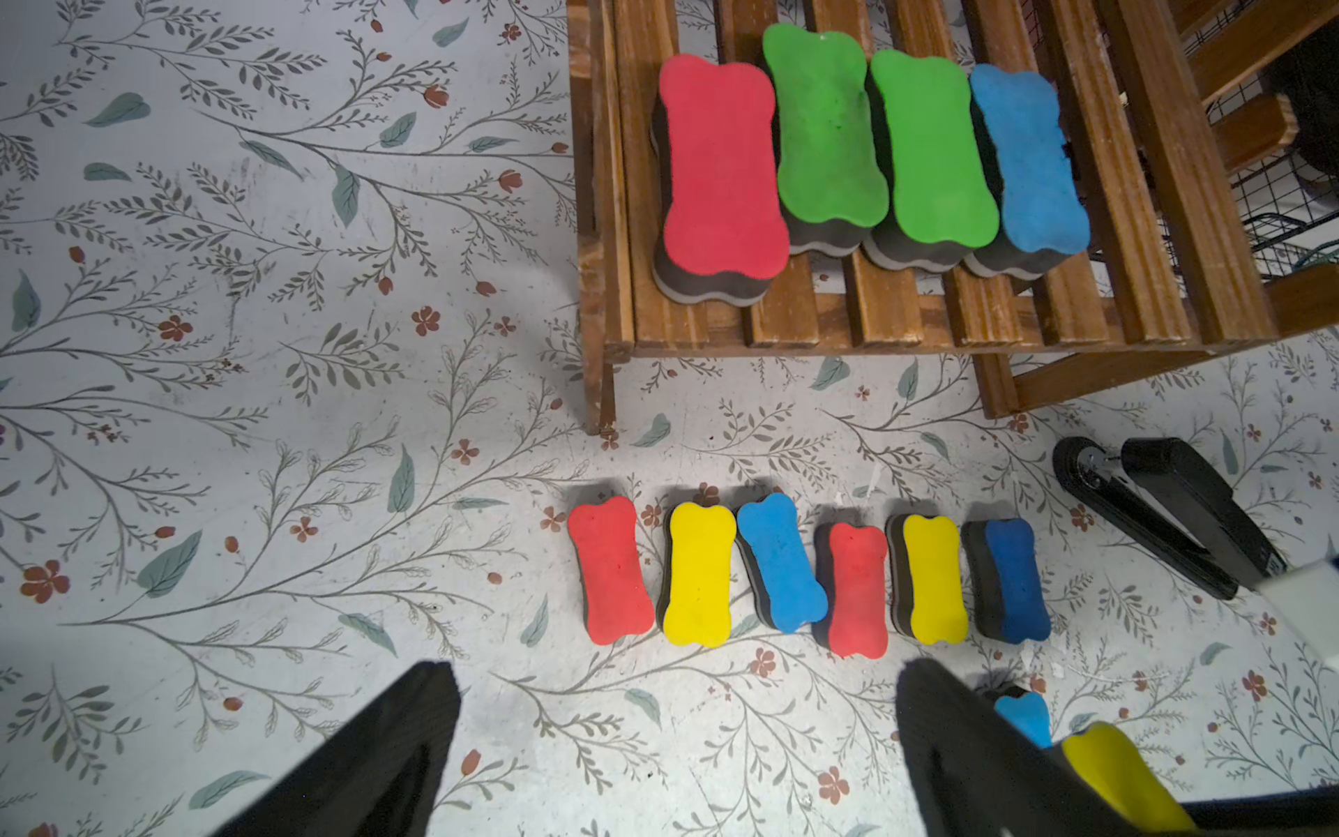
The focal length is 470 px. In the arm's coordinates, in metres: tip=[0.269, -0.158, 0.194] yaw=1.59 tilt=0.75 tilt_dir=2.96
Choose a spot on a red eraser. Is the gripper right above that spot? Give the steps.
Red eraser: at (602, 527)
Going straight down, the gripper lands at: (613, 603)
Error right in the image ~ -0.007 m
Error up in the image ~ 0.037 m
Image right, in the arm's axes = (cos(yaw), sin(yaw)) = (cos(1.59), sin(1.59)) = (-0.019, 1.000)
Image up, in the arm's axes = (-sin(yaw), cos(yaw)) = (-1.000, -0.019)
Move = error right * image right + error up * image up = -0.007 * (-0.019, 1.000) + 0.037 * (-1.000, -0.019) = (-0.037, -0.008) m
Target = tip + move = (0.269, -0.158) + (-0.037, -0.008) = (0.232, -0.166) m
Distance to move = sqrt((-0.037)**2 + (-0.008)**2) = 0.038 m
Lined up (within 0.02 m)? 0.038 >= 0.02, so no
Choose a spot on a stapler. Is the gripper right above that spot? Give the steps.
Stapler: at (1183, 495)
Going straight down, the gripper lands at: (613, 603)
Error right in the image ~ 0.348 m
Error up in the image ~ 0.054 m
Image right, in the arm's axes = (cos(yaw), sin(yaw)) = (cos(1.59), sin(1.59)) = (-0.019, 1.000)
Image up, in the arm's axes = (-sin(yaw), cos(yaw)) = (-1.000, -0.019)
Move = error right * image right + error up * image up = 0.348 * (-0.019, 1.000) + 0.054 * (-1.000, -0.019) = (-0.061, 0.347) m
Target = tip + move = (0.269, -0.158) + (-0.061, 0.347) = (0.208, 0.189) m
Distance to move = sqrt((-0.061)**2 + 0.347**2) = 0.352 m
Lined up (within 0.02 m)? 0.352 >= 0.02, so no
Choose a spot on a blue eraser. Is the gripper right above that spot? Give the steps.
Blue eraser: at (788, 594)
Going straight down, the gripper lands at: (613, 603)
Error right in the image ~ 0.099 m
Error up in the image ~ 0.002 m
Image right, in the arm's axes = (cos(yaw), sin(yaw)) = (cos(1.59), sin(1.59)) = (-0.019, 1.000)
Image up, in the arm's axes = (-sin(yaw), cos(yaw)) = (-1.000, -0.019)
Move = error right * image right + error up * image up = 0.099 * (-0.019, 1.000) + 0.002 * (-1.000, -0.019) = (-0.004, 0.099) m
Target = tip + move = (0.269, -0.158) + (-0.004, 0.099) = (0.265, -0.059) m
Distance to move = sqrt((-0.004)**2 + 0.099**2) = 0.099 m
Lined up (within 0.02 m)? 0.099 >= 0.02, so no
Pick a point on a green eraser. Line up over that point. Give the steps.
Green eraser: at (830, 178)
Going straight down, the gripper lands at: (613, 603)
Error right in the image ~ 0.054 m
Error up in the image ~ 0.130 m
Image right, in the arm's axes = (cos(yaw), sin(yaw)) = (cos(1.59), sin(1.59)) = (-0.019, 1.000)
Image up, in the arm's axes = (-sin(yaw), cos(yaw)) = (-1.000, -0.019)
Move = error right * image right + error up * image up = 0.054 * (-0.019, 1.000) + 0.130 * (-1.000, -0.019) = (-0.131, 0.052) m
Target = tip + move = (0.269, -0.158) + (-0.131, 0.052) = (0.138, -0.106) m
Distance to move = sqrt((-0.131)**2 + 0.052**2) = 0.141 m
Already lined up (within 0.02 m)? 0.141 >= 0.02, so no
